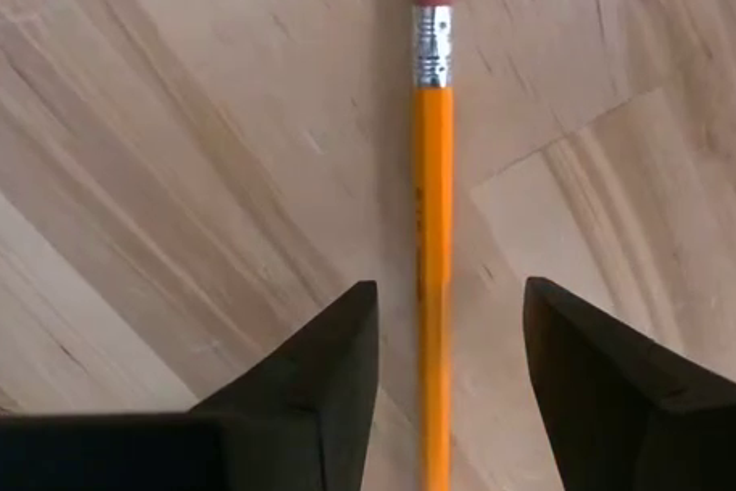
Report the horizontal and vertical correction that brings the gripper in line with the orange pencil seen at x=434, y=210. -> 0.3 cm to the left / 1.6 cm up
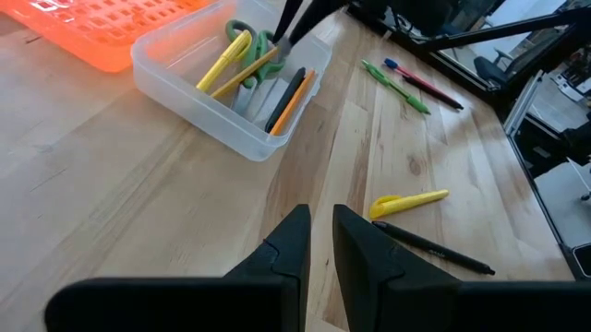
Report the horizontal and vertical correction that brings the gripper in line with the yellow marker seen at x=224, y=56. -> 8.1 cm to the left / 5.9 cm up
